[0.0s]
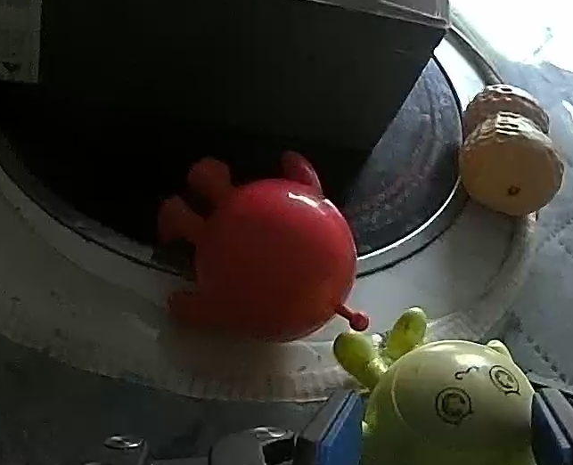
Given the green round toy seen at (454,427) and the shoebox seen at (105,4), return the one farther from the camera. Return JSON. {"result": "shoebox"}
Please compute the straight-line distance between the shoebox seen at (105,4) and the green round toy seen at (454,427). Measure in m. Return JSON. {"result_m": 0.168}
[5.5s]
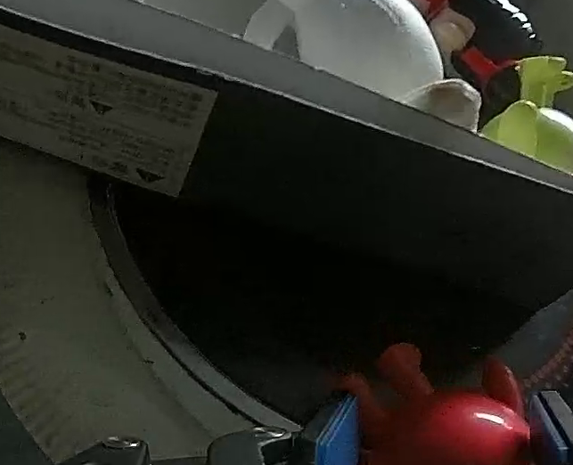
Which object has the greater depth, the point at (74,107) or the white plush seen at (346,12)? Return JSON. {"result": "white plush seen at (346,12)"}
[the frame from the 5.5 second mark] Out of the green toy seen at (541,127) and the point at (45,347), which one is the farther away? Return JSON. {"result": "green toy seen at (541,127)"}
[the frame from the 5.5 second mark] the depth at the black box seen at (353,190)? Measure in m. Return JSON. {"result_m": 0.190}
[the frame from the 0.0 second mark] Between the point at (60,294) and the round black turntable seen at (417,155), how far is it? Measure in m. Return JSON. {"result_m": 0.167}
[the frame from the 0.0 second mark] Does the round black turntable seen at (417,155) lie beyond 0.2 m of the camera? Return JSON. {"result": true}
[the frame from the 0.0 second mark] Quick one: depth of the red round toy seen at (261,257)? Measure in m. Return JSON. {"result_m": 0.185}
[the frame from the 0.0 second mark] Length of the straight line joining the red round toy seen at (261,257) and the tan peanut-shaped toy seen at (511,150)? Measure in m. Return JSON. {"result_m": 0.128}
